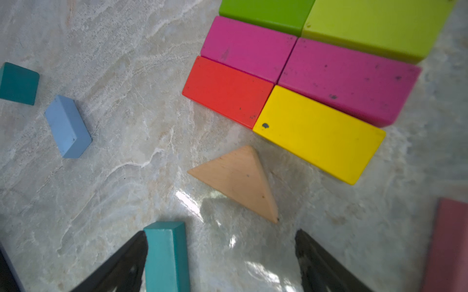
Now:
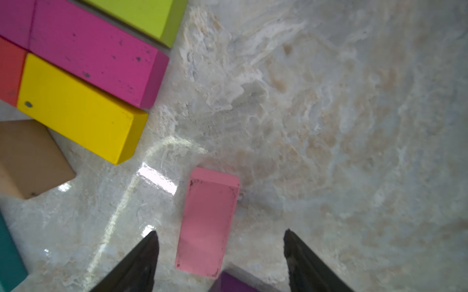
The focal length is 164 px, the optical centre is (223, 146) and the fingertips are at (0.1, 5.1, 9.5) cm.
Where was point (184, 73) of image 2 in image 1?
[422, 93]
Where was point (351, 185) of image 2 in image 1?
out of view
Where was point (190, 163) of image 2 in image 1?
[429, 192]
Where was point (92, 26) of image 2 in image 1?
[346, 57]
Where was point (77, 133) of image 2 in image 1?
[309, 150]
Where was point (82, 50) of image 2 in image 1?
[332, 77]
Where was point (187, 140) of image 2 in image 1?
[425, 164]
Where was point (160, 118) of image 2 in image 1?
[386, 139]
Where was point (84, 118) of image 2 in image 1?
[322, 136]
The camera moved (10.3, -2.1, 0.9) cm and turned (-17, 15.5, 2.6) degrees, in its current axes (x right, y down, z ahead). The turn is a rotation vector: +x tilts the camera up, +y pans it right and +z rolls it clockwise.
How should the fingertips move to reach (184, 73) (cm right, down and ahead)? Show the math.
In image 1: (422, 93)
Lens distortion: small
Without the rotation = (422, 93) rotated by (17, -15.5, -2.6) degrees = (352, 46)
Disparity in x = 352 - 184 = 168 px
Pixels from centre = 352 - 223 = 129 px
Depth = (focal length * move right - pixels from centre * move ahead) / disparity = (164 * 10.3 - 129 * 0.9) / 168 = (1689.2 - 116.1) / 168 = 1573.1 / 168 = 9.4 cm
Right of the camera ≈ -2.2 cm
Down from the camera ≈ -3.9 cm
Offset = (right, down, depth) - fingertips = (-2.2, -3.9, 9.4) - (0.1, 5.1, 9.5) = (-2.3, -9.0, -0.1) cm
Between the fingers? no
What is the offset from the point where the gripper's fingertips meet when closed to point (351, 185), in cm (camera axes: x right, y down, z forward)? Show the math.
In image 1: out of view, so can't triangulate
Depth ≈ 10.1 cm
Right of the camera = (x - centre x) * depth / focal length = (351 - 223) * 10.1 / 164 = 7.9 cm
Down from the camera = (y - centre y) * depth / focal length = (185 - 146) * 10.1 / 164 = 2.4 cm
Offset = (right, down, depth) - fingertips = (7.9, 2.4, 10.1) - (0.1, 5.1, 9.5) = (7.8, -2.7, 0.6) cm
Between the fingers? no
